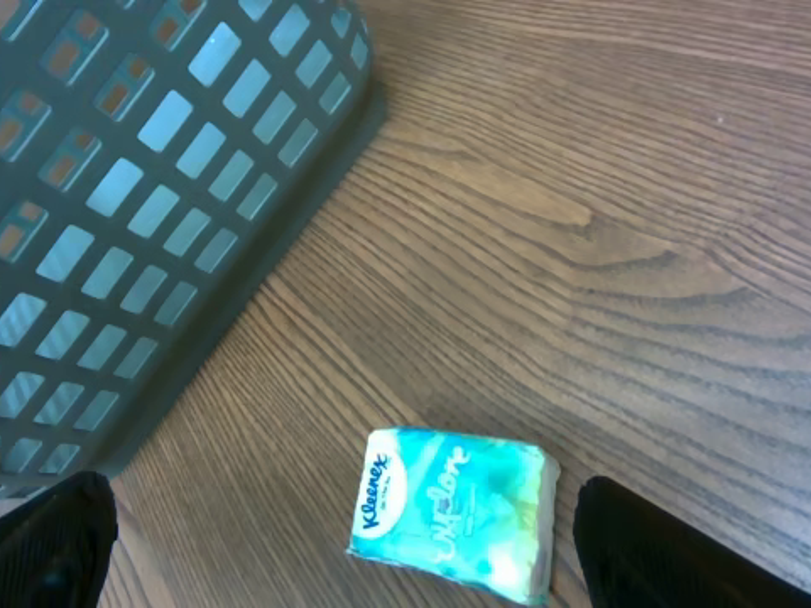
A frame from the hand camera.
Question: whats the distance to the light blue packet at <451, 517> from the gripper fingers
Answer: 0.120 m

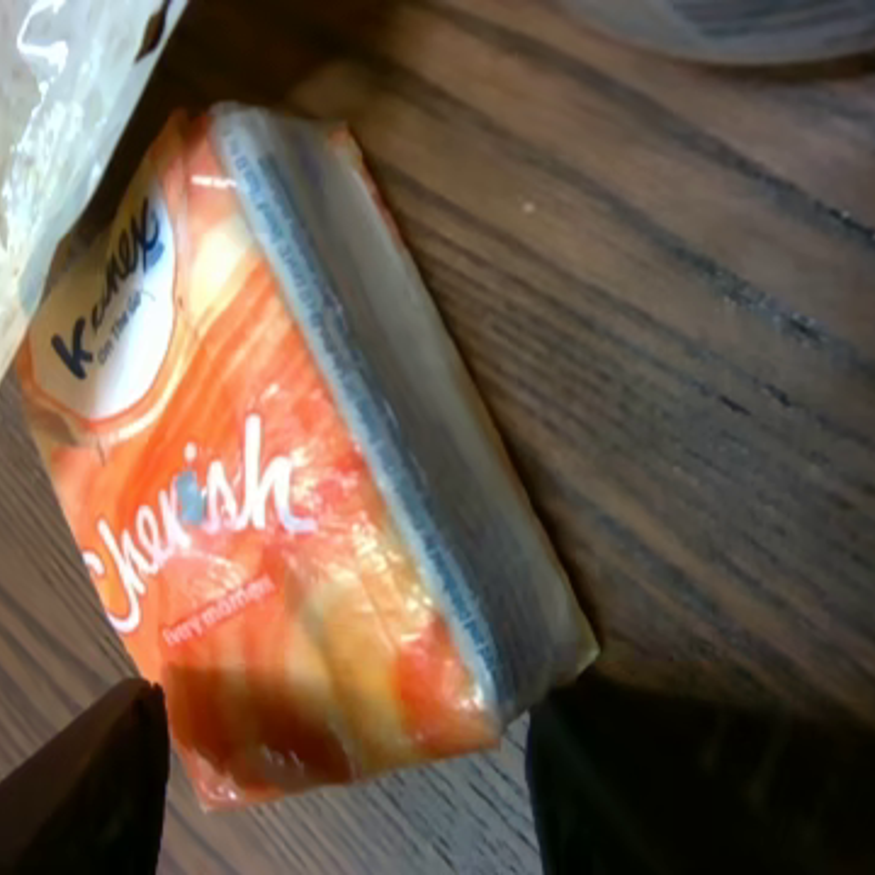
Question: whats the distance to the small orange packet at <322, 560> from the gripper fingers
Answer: 0.025 m

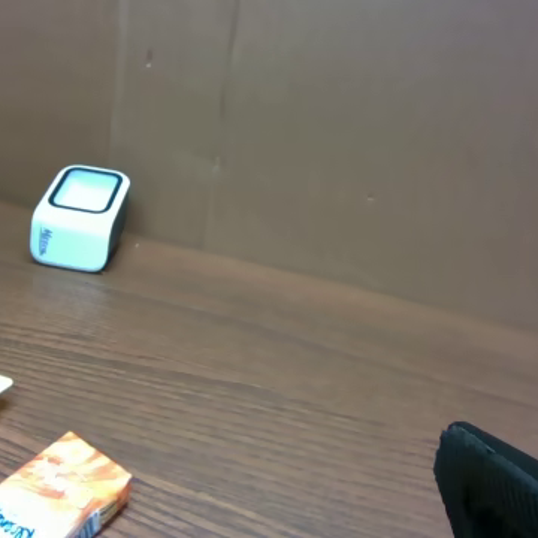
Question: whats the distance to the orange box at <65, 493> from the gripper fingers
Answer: 0.200 m

